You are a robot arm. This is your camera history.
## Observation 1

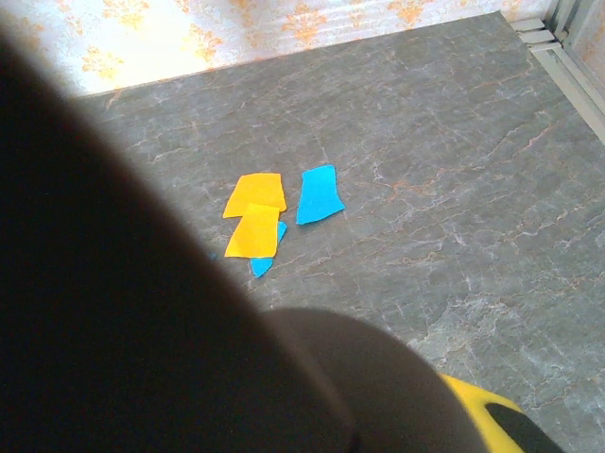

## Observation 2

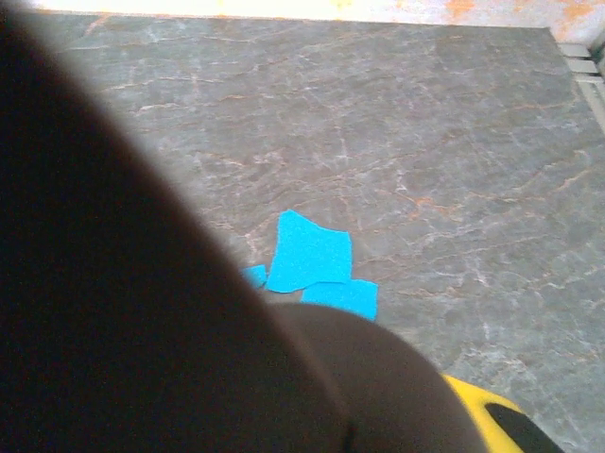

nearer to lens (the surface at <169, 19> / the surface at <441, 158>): The surface at <441, 158>.
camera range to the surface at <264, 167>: 34.0 cm.
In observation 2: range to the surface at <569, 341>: 27.4 cm.
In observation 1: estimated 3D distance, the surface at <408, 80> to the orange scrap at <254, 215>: 25.7 cm.
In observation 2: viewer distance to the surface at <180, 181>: 32.9 cm.
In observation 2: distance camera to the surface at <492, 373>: 26.1 cm.
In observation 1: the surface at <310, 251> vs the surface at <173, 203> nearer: The surface at <310, 251>.
